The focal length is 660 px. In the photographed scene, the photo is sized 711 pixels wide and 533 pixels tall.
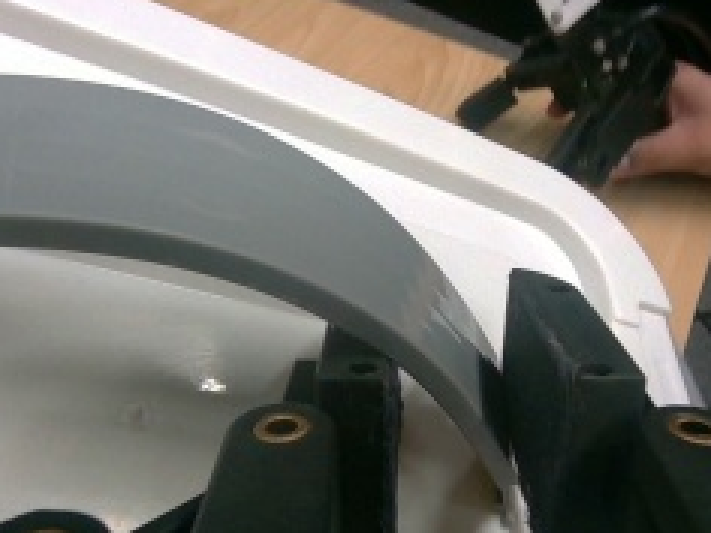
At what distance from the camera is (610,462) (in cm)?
7.6

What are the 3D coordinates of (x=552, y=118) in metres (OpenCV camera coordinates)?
(0.138, -0.103, 0.456)

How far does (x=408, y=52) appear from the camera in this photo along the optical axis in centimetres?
53.5

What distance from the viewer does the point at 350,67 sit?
0.517 metres

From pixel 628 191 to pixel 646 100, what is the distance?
8.2 centimetres

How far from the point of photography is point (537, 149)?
1.527 feet

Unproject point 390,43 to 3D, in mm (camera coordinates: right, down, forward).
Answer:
(29, -181, 543)

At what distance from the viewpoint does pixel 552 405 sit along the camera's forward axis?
79 millimetres

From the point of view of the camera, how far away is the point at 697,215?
42.4 cm

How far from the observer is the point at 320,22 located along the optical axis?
0.559 metres

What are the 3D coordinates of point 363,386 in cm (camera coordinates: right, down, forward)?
(0.1, 1.4, 7.7)

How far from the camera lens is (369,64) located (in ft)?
1.707

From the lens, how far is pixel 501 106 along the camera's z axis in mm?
453
